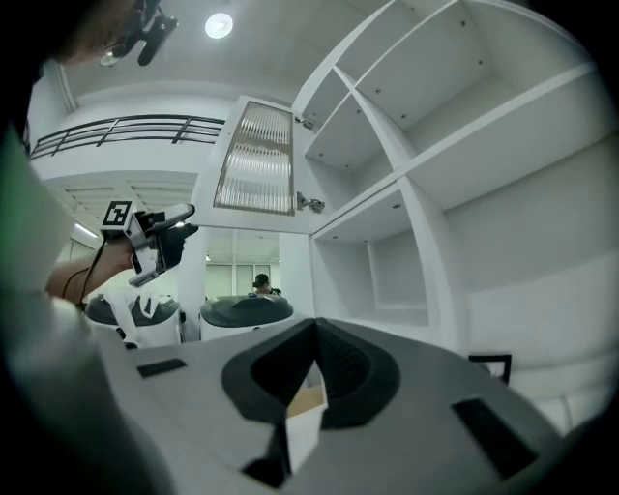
Depth reading at the surface at (191, 158)? [centimeters] No need to be exact. -> approximately 127 centimeters
Depth-wise, the white shelf cabinet @ (407, 184) or the surface at (286, 264): which comes first? -> the white shelf cabinet @ (407, 184)
Is the surface at (434, 270) in front of the surface at (370, 215), as seen from the camera? Yes or no? -> yes
I'd like to know which is nearer the camera: the surface at (362, 254) or the surface at (198, 216). -> the surface at (198, 216)
What depth would a depth sensor at the camera report for the surface at (310, 331)? [centimeters] No need to be exact. -> approximately 10 centimeters
